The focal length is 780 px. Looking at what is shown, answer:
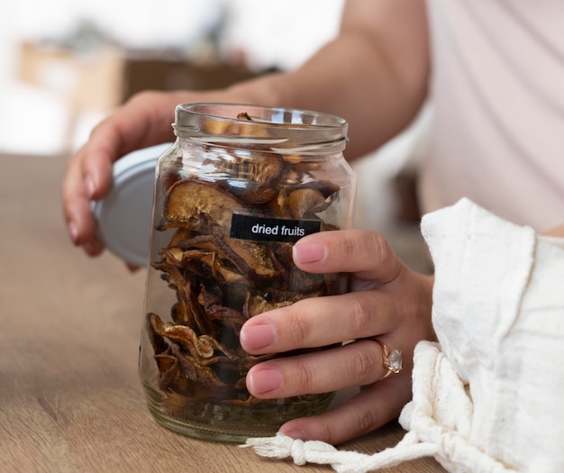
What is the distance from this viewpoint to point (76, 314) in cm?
75

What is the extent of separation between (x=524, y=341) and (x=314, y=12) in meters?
4.49

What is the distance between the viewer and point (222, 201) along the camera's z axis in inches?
18.4

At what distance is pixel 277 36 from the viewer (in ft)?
15.8

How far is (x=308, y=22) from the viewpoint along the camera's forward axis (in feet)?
15.4

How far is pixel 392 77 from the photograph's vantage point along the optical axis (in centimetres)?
115

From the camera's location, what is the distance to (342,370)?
51 cm

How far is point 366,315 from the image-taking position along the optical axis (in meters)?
0.52

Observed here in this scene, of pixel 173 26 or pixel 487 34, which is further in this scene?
pixel 173 26

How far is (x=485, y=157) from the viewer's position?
1.00m

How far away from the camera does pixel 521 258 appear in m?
0.41

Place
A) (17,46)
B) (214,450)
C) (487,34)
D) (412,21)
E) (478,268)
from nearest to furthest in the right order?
(478,268)
(214,450)
(487,34)
(412,21)
(17,46)

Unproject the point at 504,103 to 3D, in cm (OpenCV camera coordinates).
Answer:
(28, -17, 97)

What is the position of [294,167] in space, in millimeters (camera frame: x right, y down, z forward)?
(8, -44, 489)

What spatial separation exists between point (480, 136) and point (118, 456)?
2.29ft

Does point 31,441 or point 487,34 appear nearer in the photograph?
point 31,441

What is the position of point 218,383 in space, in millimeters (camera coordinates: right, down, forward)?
(-39, 91, 479)

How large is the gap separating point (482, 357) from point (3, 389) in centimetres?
34

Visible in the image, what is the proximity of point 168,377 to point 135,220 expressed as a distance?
10.8 inches

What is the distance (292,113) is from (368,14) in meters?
0.70

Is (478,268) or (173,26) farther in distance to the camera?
(173,26)

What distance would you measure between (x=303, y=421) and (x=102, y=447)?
13 cm

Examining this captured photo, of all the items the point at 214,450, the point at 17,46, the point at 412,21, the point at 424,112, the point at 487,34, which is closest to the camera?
the point at 214,450
